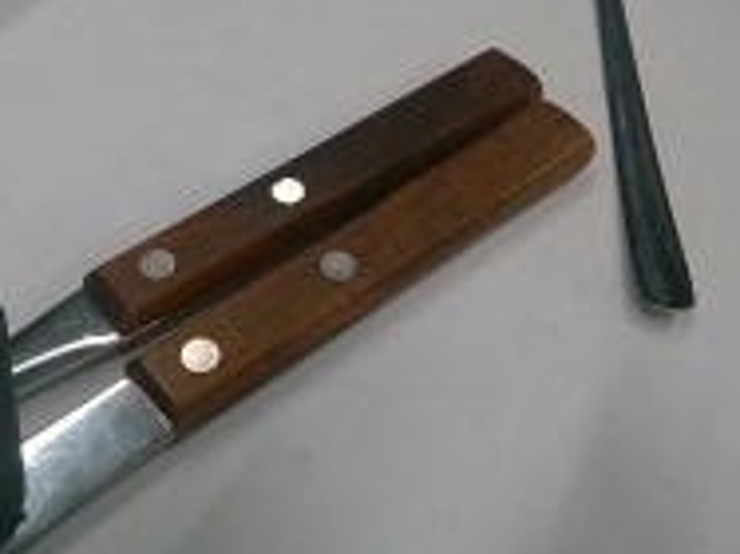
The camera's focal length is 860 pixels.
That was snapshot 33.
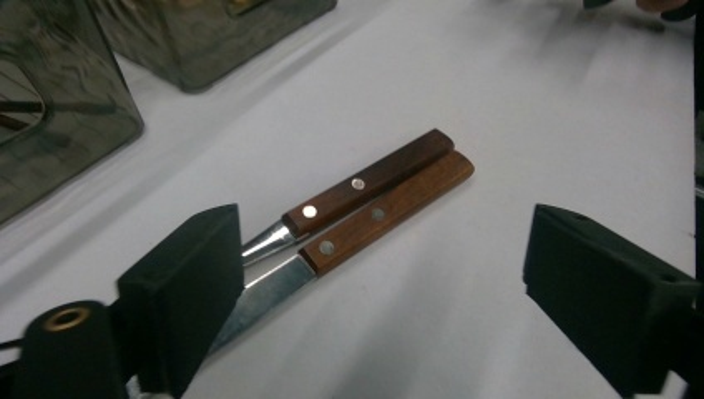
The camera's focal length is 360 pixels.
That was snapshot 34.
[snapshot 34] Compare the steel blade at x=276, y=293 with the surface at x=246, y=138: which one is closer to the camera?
the steel blade at x=276, y=293
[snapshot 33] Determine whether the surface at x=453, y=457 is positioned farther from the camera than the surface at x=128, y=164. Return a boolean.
false
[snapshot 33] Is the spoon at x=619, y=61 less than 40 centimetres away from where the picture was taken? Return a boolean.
true
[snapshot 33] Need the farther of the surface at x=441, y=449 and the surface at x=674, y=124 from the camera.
the surface at x=674, y=124
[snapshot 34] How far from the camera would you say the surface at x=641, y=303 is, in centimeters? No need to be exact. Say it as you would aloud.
six centimetres
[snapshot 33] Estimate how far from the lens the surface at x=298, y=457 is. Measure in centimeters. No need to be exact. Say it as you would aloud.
thirteen centimetres
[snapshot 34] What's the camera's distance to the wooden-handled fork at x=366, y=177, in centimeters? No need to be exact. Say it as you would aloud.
seventeen centimetres
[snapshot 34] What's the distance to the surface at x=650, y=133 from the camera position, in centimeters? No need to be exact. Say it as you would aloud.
twenty-three centimetres
